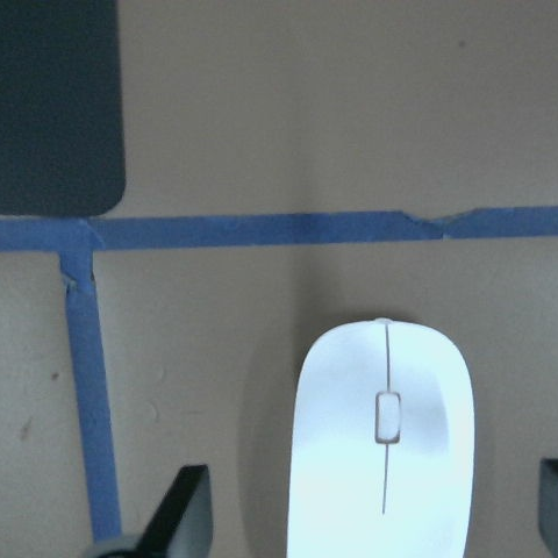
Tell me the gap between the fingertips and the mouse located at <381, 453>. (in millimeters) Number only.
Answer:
7
